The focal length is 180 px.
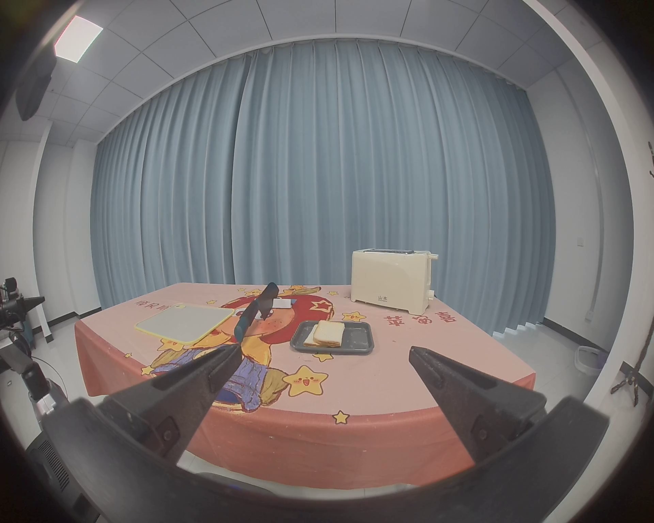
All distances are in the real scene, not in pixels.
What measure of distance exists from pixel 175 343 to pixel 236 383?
211 mm

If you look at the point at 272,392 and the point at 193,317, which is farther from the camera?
the point at 193,317

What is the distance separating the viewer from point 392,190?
112.0 centimetres

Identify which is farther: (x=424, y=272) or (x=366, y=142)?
(x=366, y=142)

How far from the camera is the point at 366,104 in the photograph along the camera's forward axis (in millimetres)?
1012

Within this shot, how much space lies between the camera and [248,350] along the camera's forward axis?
0.997 ft

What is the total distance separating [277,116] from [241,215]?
819mm

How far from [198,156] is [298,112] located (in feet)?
3.023

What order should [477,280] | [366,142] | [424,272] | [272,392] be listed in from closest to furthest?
[272,392] < [424,272] < [366,142] < [477,280]

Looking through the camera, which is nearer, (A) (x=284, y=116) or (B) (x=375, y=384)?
(B) (x=375, y=384)

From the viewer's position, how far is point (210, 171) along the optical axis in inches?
46.33

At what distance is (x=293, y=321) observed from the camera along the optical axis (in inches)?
16.95

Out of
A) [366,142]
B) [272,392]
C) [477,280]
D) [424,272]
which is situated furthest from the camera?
[477,280]

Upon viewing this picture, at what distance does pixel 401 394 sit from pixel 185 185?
1.863m

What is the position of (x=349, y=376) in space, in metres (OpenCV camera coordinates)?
(0.036, 0.177, 0.244)

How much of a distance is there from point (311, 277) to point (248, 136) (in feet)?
3.910

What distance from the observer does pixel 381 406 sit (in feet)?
0.600

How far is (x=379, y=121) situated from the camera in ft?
3.375

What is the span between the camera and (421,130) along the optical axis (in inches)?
39.46

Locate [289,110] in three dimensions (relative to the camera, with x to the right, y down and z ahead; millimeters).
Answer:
(-281, -1138, 1064)

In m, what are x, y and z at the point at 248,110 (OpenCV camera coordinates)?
(-0.623, -1.215, 1.070)

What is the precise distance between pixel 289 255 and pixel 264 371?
1.011 metres

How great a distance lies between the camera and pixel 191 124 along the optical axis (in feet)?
3.668
